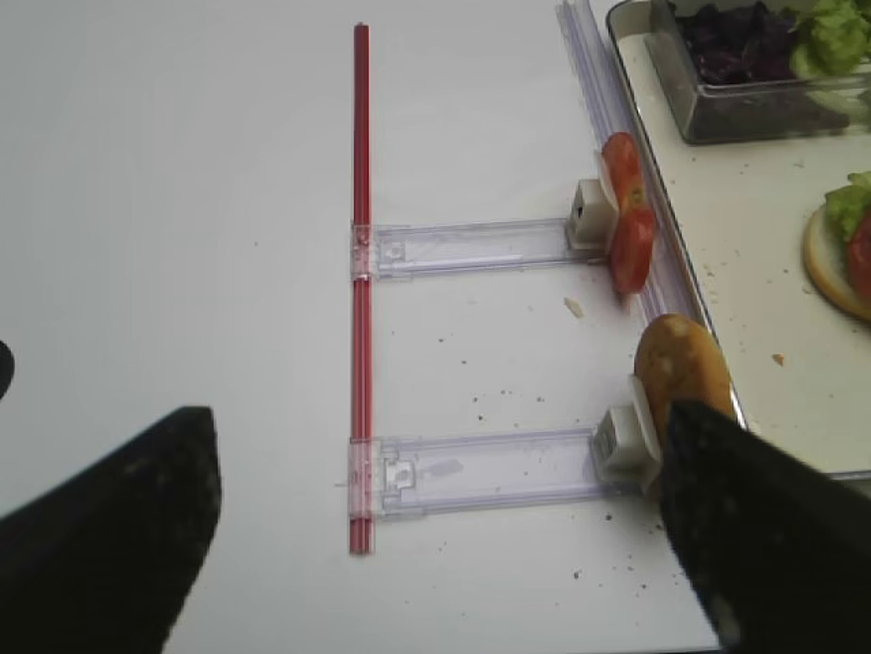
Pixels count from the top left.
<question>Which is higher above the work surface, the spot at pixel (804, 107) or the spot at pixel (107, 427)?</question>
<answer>spot at pixel (804, 107)</answer>
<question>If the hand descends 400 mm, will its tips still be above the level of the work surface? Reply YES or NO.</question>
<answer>NO</answer>
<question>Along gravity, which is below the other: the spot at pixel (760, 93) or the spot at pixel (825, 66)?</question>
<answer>spot at pixel (825, 66)</answer>
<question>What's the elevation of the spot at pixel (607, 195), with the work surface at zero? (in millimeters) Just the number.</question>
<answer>51</answer>
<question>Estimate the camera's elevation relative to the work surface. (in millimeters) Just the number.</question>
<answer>327</answer>
